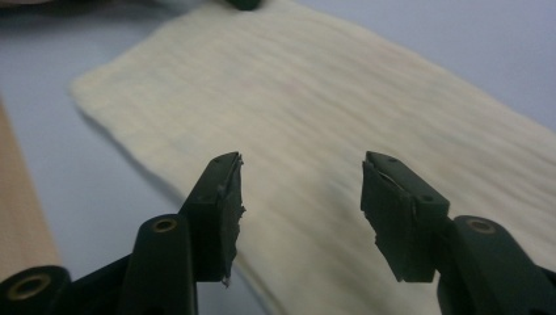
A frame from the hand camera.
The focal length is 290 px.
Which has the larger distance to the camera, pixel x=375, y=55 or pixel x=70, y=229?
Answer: Looks like pixel x=375, y=55.
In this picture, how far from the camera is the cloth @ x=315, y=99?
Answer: Somewhere near 16.1 centimetres.
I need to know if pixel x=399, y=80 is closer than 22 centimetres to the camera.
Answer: Yes
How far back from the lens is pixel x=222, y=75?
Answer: I'd say 17.4 centimetres.
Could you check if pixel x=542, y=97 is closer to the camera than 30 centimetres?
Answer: Yes
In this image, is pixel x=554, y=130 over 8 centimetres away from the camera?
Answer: Yes
